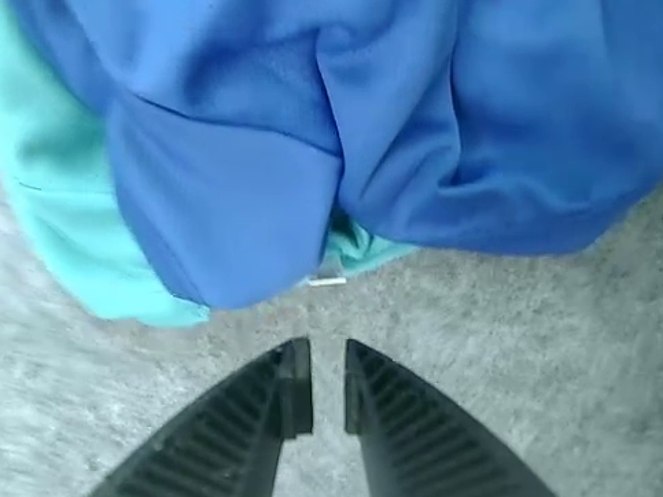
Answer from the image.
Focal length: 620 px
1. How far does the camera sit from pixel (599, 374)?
9.6 inches
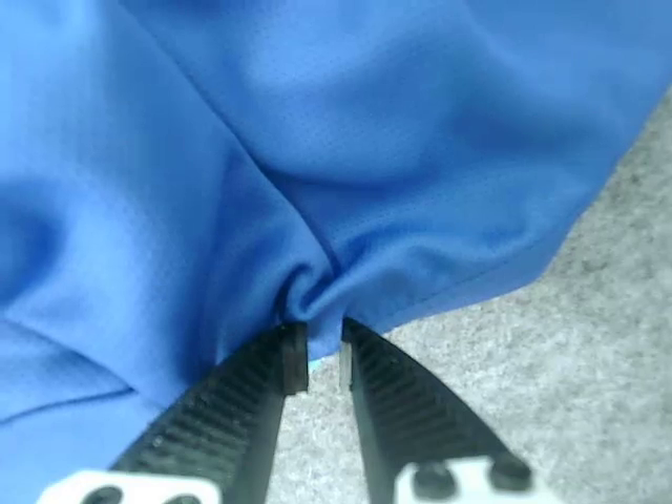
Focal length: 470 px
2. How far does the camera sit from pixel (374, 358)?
4.5 inches
